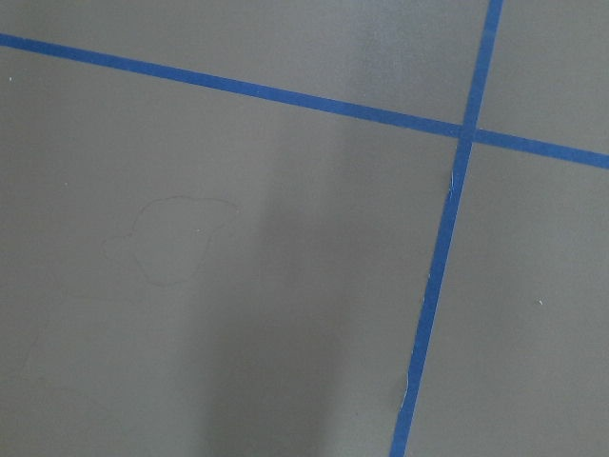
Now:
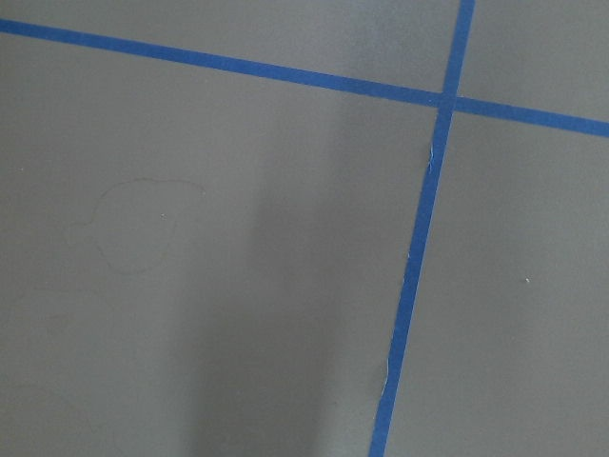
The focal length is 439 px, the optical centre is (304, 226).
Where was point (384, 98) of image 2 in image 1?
[409, 128]
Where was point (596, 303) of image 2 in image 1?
[604, 325]
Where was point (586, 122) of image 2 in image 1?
[597, 156]
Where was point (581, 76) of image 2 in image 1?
[593, 113]
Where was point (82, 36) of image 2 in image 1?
[127, 62]
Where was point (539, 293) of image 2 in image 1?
[551, 315]
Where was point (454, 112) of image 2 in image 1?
[473, 143]
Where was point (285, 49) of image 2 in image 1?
[317, 80]
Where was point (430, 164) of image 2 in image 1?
[450, 190]
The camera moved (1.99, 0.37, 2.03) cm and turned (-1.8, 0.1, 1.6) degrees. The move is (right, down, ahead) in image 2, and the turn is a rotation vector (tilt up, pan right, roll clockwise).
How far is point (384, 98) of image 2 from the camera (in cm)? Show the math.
In image 1: (409, 128)
Lens distortion: small
Corrected for the turn = (409, 128) rotated by (1.8, -0.1, -1.6) degrees = (406, 111)
Disparity in x = 406 - 384 = 22 px
Pixels from centre = 406 - 304 = 102 px
Depth = (focal length · move right - pixels from centre · move ahead) / disparity = (439 · 1.99 - 102 · 2.03) / 22 = (873.61 - 207.06) / 22 = 666.55 / 22 = 30.3 cm
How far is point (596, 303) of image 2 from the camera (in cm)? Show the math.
In image 1: (604, 325)
Lens distortion: small
Corrected for the turn = (604, 325) rotated by (1.8, -0.1, -1.6) degrees = (603, 302)
Disparity in x = 603 - 596 = 7 px, too small to triangulate
Estimated depth ≈ 29.6 cm
